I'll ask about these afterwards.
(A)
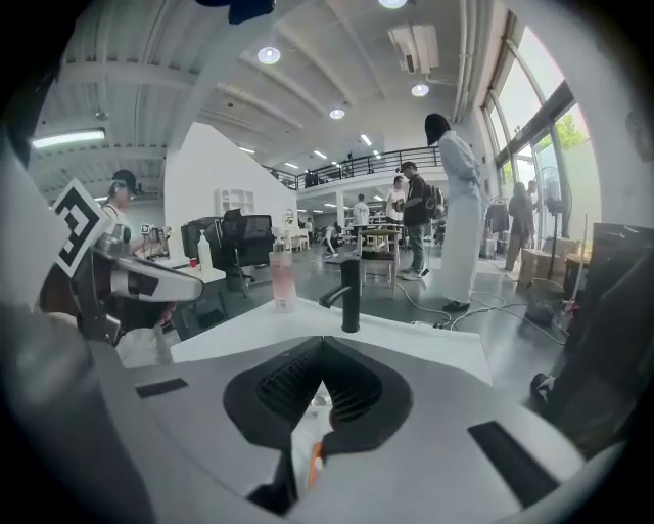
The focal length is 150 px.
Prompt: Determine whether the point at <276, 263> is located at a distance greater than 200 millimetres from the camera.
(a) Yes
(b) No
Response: a

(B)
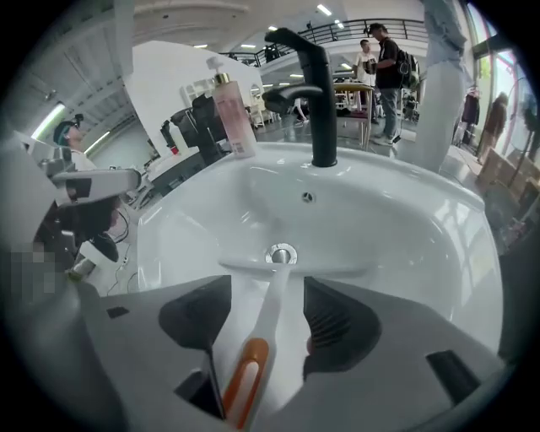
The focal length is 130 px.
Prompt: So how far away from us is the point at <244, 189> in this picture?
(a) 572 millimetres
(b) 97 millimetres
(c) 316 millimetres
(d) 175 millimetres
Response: c

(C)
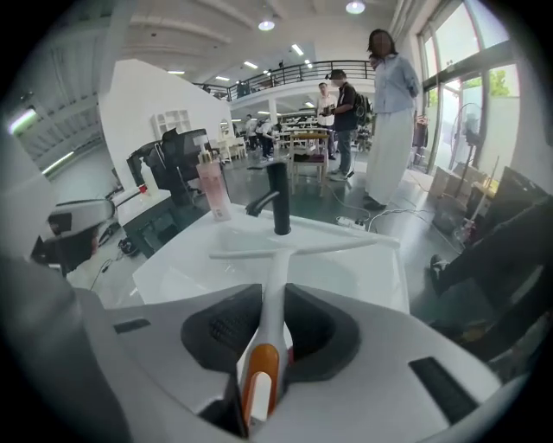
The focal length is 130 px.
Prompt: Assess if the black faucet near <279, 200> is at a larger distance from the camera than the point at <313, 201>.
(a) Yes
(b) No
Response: b

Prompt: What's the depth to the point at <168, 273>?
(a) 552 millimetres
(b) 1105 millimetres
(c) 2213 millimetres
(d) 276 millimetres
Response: d

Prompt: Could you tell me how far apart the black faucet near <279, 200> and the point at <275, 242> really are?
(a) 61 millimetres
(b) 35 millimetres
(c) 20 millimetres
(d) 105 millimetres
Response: d

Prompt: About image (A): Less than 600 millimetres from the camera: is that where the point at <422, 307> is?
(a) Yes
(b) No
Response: b

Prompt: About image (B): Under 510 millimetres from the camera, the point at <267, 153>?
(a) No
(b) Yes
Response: b

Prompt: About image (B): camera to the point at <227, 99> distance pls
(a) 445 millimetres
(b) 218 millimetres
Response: b

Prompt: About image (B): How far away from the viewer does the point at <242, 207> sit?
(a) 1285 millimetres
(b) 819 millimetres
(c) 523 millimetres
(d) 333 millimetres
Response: d

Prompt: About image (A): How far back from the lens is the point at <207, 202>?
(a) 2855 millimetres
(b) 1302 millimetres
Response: a

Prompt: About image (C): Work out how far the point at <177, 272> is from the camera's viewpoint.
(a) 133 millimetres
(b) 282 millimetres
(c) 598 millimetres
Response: b

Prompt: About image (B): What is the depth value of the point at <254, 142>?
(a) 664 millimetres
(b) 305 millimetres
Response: b

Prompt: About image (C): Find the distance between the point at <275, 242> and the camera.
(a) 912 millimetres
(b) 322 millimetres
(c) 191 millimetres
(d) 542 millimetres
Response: b

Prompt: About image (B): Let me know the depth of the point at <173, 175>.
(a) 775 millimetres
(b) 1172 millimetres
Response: a

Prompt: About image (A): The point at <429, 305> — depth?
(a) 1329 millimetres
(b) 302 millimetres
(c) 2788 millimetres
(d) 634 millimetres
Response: a

